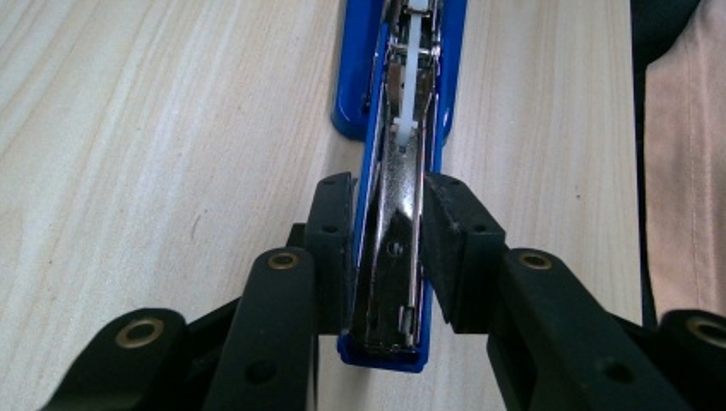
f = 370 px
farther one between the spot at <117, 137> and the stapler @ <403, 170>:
spot at <117, 137>
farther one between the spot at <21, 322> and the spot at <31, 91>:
spot at <31, 91>
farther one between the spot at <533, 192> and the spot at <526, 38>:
spot at <526, 38>
